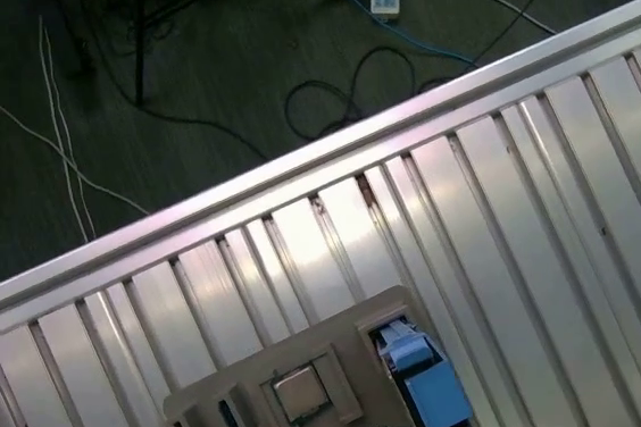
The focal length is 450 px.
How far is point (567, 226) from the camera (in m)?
0.36
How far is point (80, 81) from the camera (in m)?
1.19
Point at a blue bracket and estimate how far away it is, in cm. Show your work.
Position in the image: (435, 388)
Edge pixels: (406, 384), (448, 359)
Span in the image = √((448 - 406)² + (384 - 359)²) = 49 px
Real span ≈ 2.1 cm
Depth = focal length × real span / span in the image = 450 × 2.1 / 49 = 19.3 cm
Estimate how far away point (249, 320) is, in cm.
35.1
